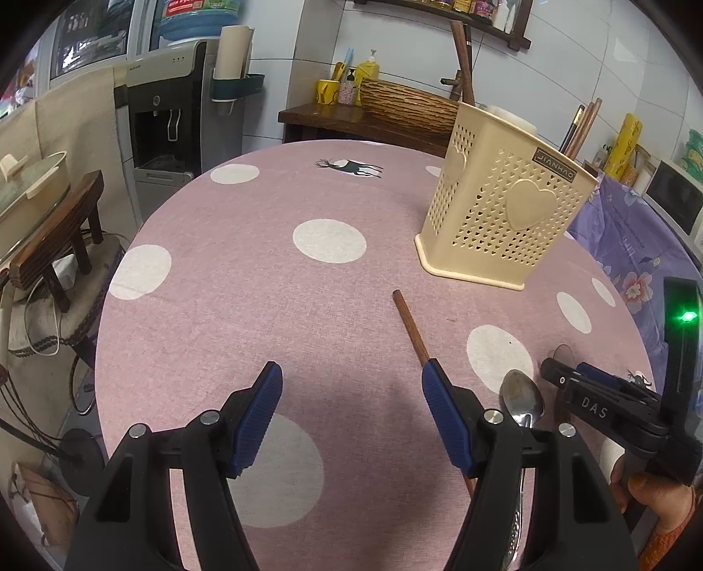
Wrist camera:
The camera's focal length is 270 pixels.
1. depth of the woven basket at column 404, row 105 relative to the cream perforated utensil holder at column 501, row 206, how much more
Round it. Don't use digits.
seventeen inches
2. What is the depth value of the surface at column 400, row 439? Round it. Don't use digits.
six inches
3. Please report how much more distance separates the camera from the surface at column 151, row 205 than from the brown chopstick at column 411, row 327. Round it. Don't use digits.
twenty-one inches
4. Compare the surface at column 168, row 388 with the round table at column 263, row 286: which one is closer to the camera?
the surface at column 168, row 388
5. depth from camera for the metal spoon at column 520, row 397
Round it. Don't use digits.
six inches
6. Which one is deeper in the image, the surface at column 546, row 269 or the surface at column 402, row 362?
the surface at column 546, row 269
7. Compute the depth difference, the surface at column 211, row 88 minus the surface at column 561, row 337. Round it. Don't use digits.
eleven inches
8. Please determine how far apart the surface at column 400, row 439 and the cream perforated utensil holder at column 501, row 206 are. Round it. Don't use digits.
eight inches
